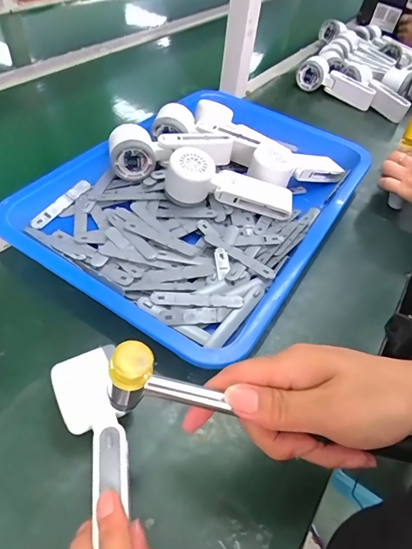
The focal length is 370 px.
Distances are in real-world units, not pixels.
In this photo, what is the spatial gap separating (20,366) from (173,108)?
41.2 centimetres

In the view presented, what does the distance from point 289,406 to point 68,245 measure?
0.32m

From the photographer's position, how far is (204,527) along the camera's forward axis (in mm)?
278

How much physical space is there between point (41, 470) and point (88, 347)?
0.11 m

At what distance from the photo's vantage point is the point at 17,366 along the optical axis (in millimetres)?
344

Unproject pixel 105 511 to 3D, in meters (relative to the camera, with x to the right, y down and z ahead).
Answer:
(-0.063, 0.149, 0.234)

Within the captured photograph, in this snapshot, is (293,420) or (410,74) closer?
(293,420)

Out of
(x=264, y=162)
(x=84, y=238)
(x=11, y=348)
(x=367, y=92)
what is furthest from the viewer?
(x=367, y=92)

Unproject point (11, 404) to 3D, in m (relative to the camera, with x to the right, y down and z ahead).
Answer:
(-0.170, 0.113, 0.324)

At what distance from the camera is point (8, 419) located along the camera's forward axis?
316 mm

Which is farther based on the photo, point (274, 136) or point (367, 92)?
point (367, 92)

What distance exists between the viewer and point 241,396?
0.22 metres

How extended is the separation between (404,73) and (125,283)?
2.756 ft

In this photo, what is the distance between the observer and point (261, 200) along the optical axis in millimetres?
473

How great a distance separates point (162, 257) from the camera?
0.42 meters

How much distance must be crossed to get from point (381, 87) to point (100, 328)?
0.75 meters

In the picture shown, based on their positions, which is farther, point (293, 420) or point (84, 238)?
point (84, 238)

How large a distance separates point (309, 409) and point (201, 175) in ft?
1.04

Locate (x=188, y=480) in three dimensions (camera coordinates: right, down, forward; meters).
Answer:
(-0.014, 0.165, 0.297)

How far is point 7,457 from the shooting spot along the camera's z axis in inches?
11.72

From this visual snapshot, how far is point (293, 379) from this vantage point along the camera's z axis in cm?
21.9

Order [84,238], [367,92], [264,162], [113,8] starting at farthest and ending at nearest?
[113,8] → [367,92] → [264,162] → [84,238]

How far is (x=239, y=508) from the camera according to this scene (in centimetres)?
28.9
